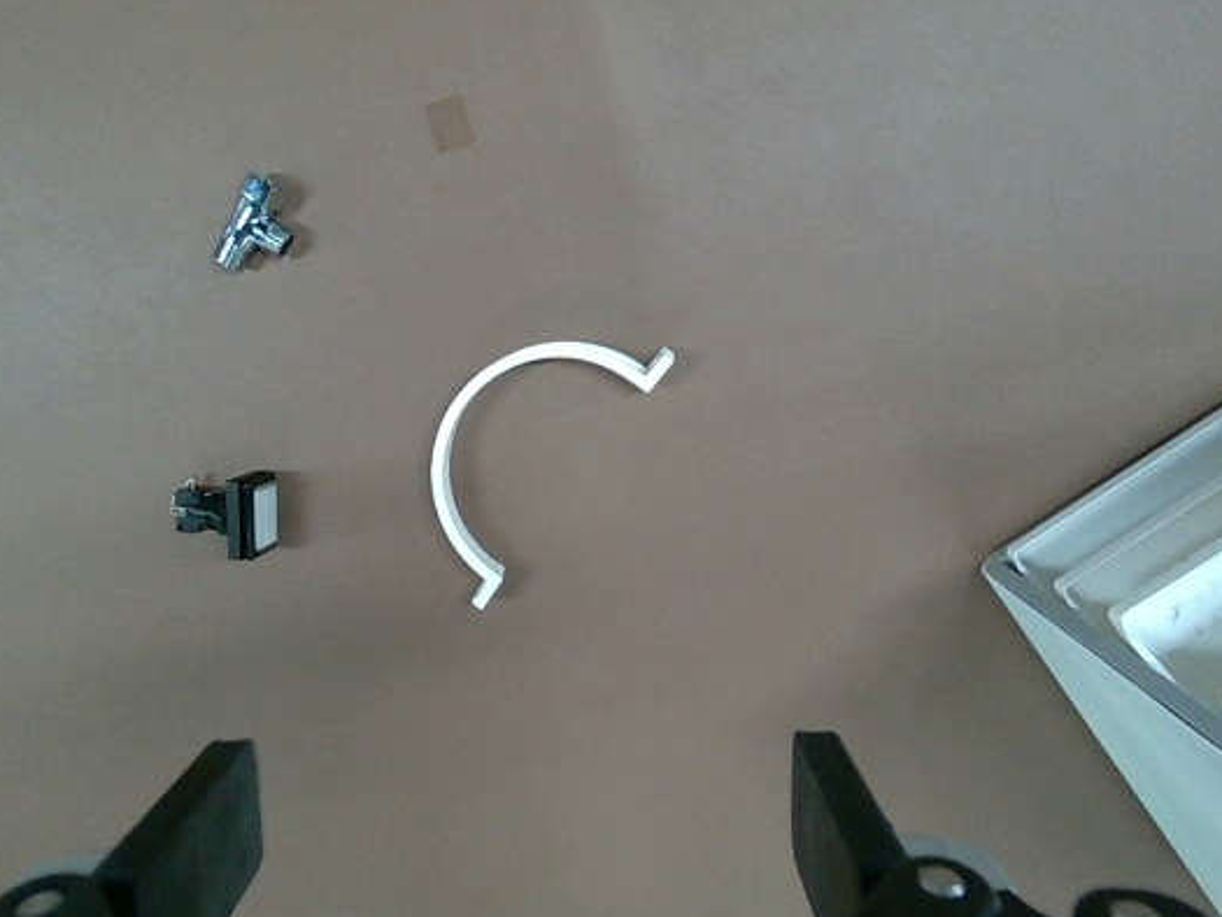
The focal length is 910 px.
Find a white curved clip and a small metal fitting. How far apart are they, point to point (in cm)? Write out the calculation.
White curved clip: pixel (643, 378), depth ≈ 54.0 cm
Small metal fitting: pixel (250, 229), depth ≈ 53.1 cm
Offset in the image plane ≈ 24.9 cm
Depth offset = 54.0 − 53.1 = 0.9 cm
Straight-line distance = √(offset in the image plane² + depth offset²) = √(24.9² + 0.9²) = 24.9 cm
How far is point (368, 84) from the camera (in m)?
0.534
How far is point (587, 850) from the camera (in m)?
0.600
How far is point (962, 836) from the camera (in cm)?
59.7
